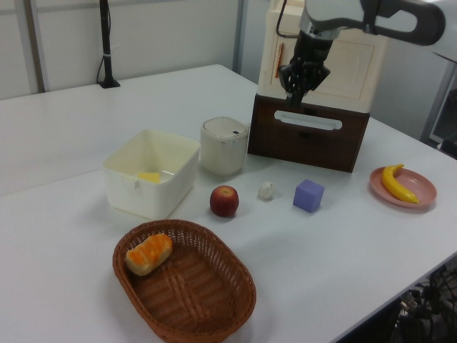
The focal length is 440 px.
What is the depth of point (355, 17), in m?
0.705
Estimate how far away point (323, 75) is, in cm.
100.0
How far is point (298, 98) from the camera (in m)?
1.033
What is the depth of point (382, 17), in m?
0.673
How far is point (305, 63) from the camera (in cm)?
95.6
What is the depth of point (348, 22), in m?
0.719
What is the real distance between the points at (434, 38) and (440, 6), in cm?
4.3
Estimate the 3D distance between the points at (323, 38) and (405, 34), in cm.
25.2
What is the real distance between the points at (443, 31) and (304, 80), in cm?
39.8
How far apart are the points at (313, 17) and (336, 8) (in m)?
0.051
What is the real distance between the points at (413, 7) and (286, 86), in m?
0.369
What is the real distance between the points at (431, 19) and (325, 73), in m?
0.379
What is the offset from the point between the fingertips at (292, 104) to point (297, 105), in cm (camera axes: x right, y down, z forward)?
1.2, 0.2, -0.2
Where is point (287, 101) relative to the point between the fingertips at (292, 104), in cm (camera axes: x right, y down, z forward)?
-1.5, -0.3, -2.1
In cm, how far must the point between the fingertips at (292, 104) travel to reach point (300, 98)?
2.6
